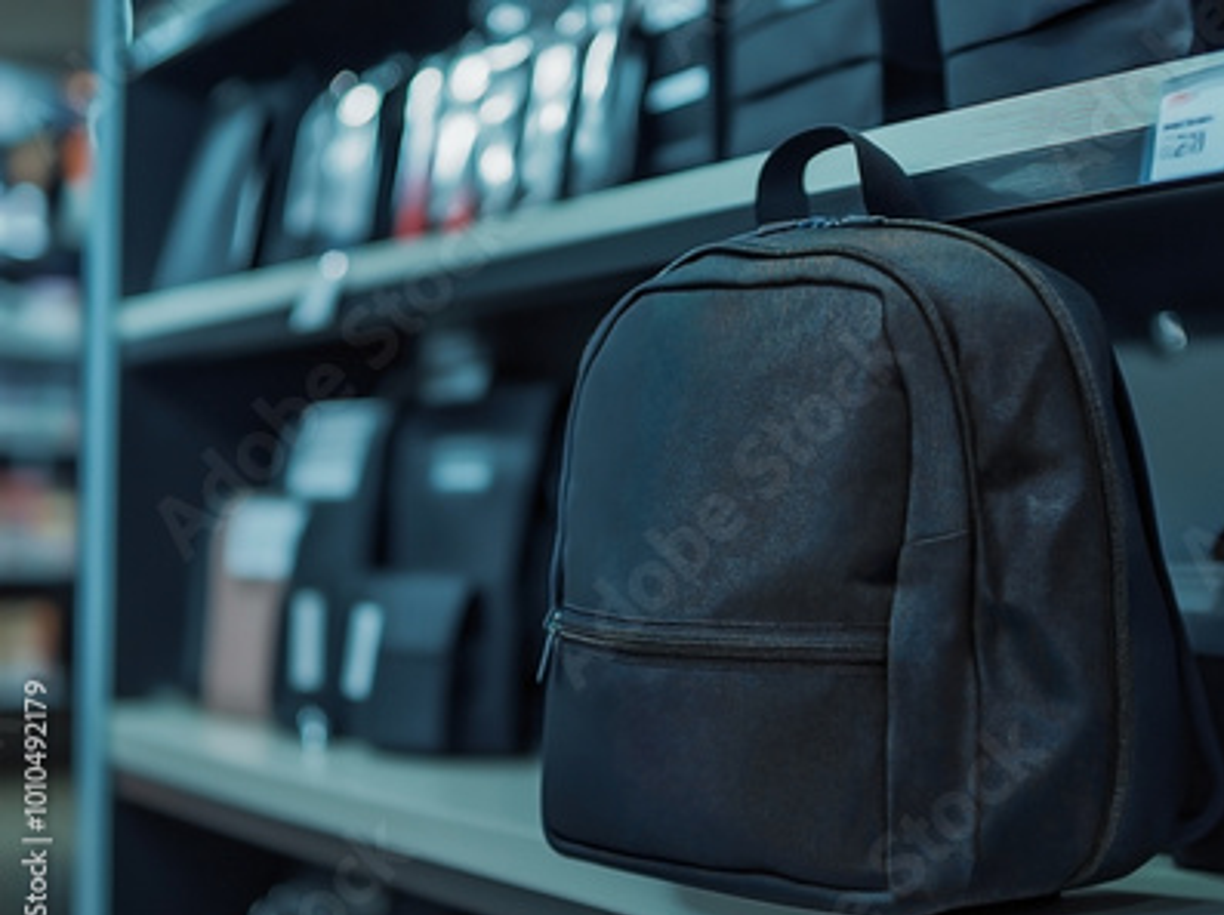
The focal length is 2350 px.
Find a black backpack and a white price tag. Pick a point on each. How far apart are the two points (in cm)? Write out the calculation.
Black backpack: pixel (858, 574), depth ≈ 130.6 cm
White price tag: pixel (1200, 124), depth ≈ 127.3 cm
Offset across the image ≈ 30.7 cm
Depth offset = 130.6 - 127.3 = 3.3 cm
Distance = sqrt(offset across the image^2 + depth offset^2) = sqrt(30.7^2 + 3.3^2) = 30.9 cm
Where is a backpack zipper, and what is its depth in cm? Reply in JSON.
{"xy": [719, 642], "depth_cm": 134.0}
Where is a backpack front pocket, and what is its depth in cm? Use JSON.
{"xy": [722, 747], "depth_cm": 133.1}
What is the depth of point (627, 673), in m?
1.386
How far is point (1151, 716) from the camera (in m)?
1.326
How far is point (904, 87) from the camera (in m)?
1.582
